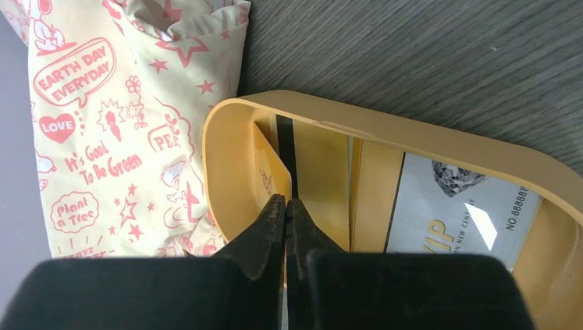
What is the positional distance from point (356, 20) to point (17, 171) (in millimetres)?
468

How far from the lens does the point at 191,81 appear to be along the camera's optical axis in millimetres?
170

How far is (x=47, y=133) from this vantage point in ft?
1.007

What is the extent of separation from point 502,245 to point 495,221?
0.039ft

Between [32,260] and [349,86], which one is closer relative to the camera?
[349,86]

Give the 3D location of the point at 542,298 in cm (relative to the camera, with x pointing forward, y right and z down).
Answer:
(14.4, 10.8, 5.7)

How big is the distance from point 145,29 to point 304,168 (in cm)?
10.7

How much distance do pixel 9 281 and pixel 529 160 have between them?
509 millimetres

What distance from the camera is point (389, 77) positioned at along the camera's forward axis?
0.520ft

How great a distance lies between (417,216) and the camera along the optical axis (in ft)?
0.553

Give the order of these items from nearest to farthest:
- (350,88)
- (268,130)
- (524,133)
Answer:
(524,133)
(350,88)
(268,130)

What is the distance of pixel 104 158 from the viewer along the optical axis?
30.8 centimetres

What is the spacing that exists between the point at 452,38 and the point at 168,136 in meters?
0.215

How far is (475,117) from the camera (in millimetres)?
140

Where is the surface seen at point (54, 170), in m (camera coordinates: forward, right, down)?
(0.316, -0.226, 0.005)

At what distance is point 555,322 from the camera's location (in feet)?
0.450

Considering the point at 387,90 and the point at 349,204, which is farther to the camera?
the point at 349,204

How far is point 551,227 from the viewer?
13.5cm

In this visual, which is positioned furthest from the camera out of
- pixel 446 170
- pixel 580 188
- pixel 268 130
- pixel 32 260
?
pixel 32 260

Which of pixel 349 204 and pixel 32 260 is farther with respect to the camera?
pixel 32 260

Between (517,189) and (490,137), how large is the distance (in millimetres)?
24

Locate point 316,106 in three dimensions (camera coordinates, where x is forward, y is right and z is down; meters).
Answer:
(0.162, 0.012, -0.028)

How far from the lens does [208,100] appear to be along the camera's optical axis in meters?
0.183
